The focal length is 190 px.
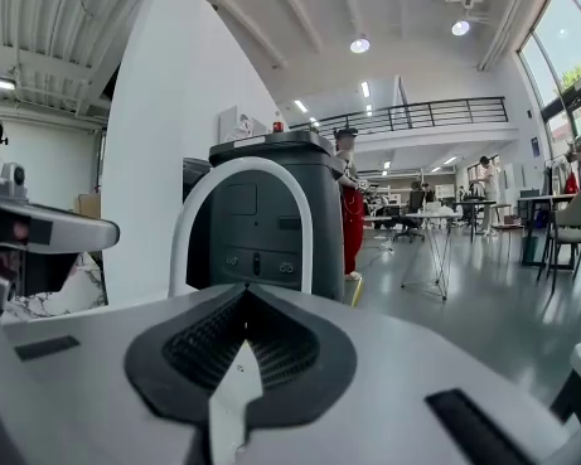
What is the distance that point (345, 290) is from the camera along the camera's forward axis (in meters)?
1.732

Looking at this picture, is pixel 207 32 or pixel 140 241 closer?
pixel 140 241

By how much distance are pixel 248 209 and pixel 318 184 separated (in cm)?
27.5

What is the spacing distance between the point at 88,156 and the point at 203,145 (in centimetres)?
283.0

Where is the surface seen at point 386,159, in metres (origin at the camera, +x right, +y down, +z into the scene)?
(2.888, -2.017, 5.203)

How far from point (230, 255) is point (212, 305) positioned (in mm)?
710

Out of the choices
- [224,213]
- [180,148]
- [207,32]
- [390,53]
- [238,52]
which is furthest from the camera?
[390,53]

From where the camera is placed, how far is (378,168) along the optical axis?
18.305ft

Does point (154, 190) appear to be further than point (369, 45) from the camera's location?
No

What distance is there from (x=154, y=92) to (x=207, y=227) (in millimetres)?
626

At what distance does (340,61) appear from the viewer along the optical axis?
3.982 metres

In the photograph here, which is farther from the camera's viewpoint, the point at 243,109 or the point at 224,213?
the point at 243,109

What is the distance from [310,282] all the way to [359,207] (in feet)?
5.366

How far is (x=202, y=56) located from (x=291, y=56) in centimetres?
432.6

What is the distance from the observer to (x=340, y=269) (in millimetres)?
779

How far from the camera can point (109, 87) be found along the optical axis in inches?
51.13

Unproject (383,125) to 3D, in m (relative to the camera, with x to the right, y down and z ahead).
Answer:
(2.647, -2.742, 4.526)

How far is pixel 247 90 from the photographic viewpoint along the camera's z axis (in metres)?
2.100

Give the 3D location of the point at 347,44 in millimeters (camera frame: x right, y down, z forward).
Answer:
(1838, -4870, 3642)

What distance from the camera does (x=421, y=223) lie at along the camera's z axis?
345.4 cm

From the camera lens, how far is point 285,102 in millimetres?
5022

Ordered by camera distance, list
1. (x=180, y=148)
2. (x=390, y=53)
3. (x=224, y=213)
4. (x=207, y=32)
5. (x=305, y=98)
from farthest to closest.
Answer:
(x=305, y=98), (x=390, y=53), (x=207, y=32), (x=224, y=213), (x=180, y=148)

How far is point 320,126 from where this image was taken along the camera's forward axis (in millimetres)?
5265
